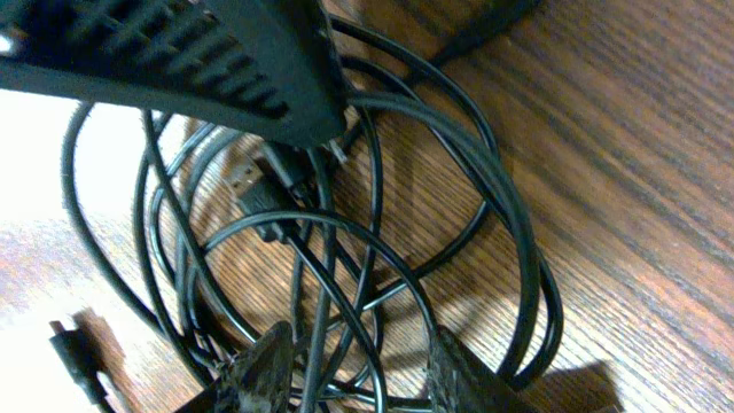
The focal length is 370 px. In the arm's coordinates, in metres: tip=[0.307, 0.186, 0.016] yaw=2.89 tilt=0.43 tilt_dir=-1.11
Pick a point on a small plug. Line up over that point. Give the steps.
Small plug: pixel (75, 350)
Going straight down, the gripper lands at: (386, 307)
Gap right in the image: about -0.142 m
Gap up in the image: about -0.039 m
Image right, in the arm's axes = (cos(yaw), sin(yaw)) = (cos(2.89), sin(2.89)) = (-0.969, 0.249)
Image up, in the arm's axes = (-sin(yaw), cos(yaw)) = (-0.249, -0.969)
Move = gap right * image right + gap up * image up = -0.142 * (-0.969, 0.249) + (-0.039) * (-0.249, -0.969) = (0.147, 0.002) m
New position = tip + move = (0.307, 0.186) + (0.147, 0.002) = (0.454, 0.188) m
Length of the move = sqrt(0.147^2 + 0.002^2) = 0.147 m
Lined up before moving (within 0.02 m)? 0.147 >= 0.02, so no
